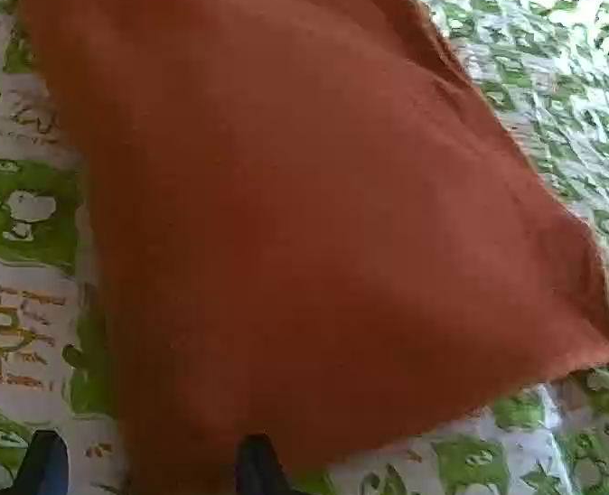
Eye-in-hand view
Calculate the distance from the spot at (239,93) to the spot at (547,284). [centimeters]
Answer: 15.1 cm
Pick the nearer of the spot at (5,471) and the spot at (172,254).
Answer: the spot at (5,471)
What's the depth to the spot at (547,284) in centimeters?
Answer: 23.0 cm
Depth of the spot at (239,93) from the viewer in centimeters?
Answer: 18.8 cm
